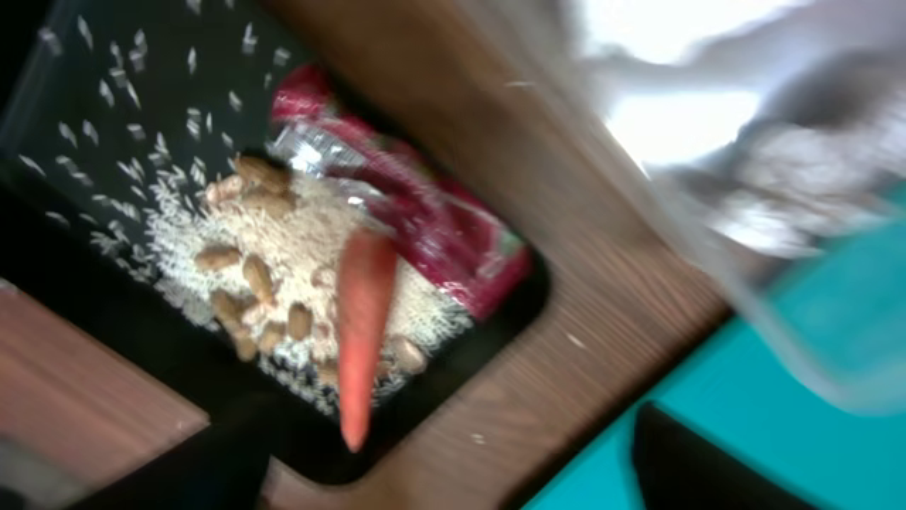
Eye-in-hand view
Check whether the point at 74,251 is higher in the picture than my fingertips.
yes
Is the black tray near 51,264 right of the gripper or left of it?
left
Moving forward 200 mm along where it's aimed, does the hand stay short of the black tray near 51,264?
no
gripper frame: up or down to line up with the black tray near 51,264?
down
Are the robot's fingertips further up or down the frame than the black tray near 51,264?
down
